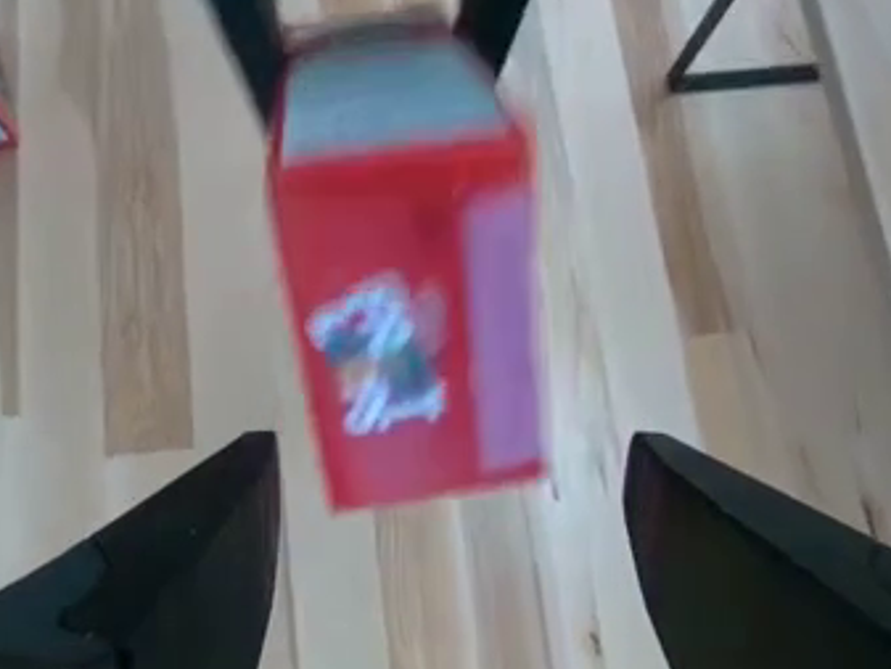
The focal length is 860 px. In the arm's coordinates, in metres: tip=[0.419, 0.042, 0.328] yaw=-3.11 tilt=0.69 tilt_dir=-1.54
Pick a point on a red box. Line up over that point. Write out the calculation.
Red box: at (400, 170)
Where the gripper would land: (445, 495)
Gap right in the image ≈ -0.008 m
Gap up in the image ≈ 0.044 m
Image right, in the arm's axes = (cos(yaw), sin(yaw)) = (cos(-3.11), sin(-3.11)) = (-1.000, -0.032)
Image up, in the arm's axes = (-sin(yaw), cos(yaw)) = (0.032, -1.000)
Move = gap right × image right + gap up × image up = -0.008 × (-1.000, -0.032) + 0.044 × (0.032, -1.000) = (0.009, -0.044) m
Goal = tip + move = (0.419, 0.042) + (0.009, -0.044) = (0.428, -0.002) m
Length of the move = √(0.009² + (-0.044)²) = 0.045 m
Lined up before moving (within 0.02 m)? 0.045 ≥ 0.02, so no
